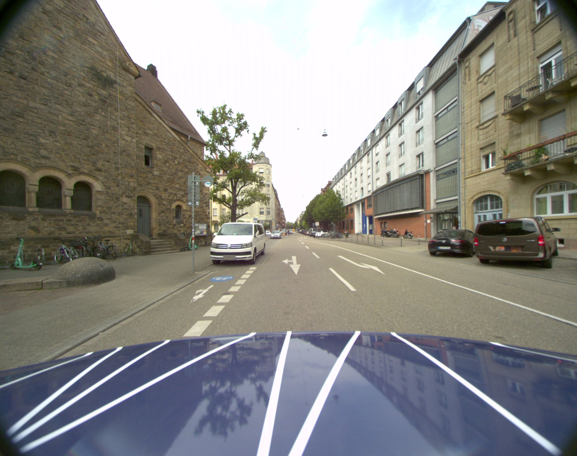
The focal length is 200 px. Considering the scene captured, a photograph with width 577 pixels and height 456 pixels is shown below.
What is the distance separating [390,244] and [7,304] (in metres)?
21.8

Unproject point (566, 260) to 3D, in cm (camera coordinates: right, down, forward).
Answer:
(1186, 131, 869)

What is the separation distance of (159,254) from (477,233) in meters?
15.9

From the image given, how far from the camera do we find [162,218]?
14240 mm

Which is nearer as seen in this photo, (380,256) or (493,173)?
(380,256)

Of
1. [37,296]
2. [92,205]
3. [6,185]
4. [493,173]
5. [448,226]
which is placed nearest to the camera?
[37,296]

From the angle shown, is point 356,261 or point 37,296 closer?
point 37,296

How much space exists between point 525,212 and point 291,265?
14613 mm

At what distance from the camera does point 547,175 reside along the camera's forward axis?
11.1m

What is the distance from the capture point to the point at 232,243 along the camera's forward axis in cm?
846

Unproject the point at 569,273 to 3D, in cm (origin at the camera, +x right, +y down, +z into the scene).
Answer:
(962, 149, 697)

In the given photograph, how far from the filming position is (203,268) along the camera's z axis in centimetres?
864

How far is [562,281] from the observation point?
6.27 m

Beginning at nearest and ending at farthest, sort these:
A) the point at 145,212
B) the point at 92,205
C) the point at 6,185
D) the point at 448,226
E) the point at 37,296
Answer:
the point at 37,296, the point at 6,185, the point at 92,205, the point at 145,212, the point at 448,226

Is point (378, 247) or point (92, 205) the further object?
point (378, 247)

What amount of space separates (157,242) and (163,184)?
4.12m

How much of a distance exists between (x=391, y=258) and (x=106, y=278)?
12543 millimetres

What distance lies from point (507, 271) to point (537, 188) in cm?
815

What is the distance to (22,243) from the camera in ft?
24.3

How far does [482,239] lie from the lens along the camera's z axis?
26.6 feet

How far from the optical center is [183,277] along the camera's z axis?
7.13 m

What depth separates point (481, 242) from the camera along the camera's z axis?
811 cm

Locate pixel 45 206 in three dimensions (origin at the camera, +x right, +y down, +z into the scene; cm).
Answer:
(-1069, -103, 887)
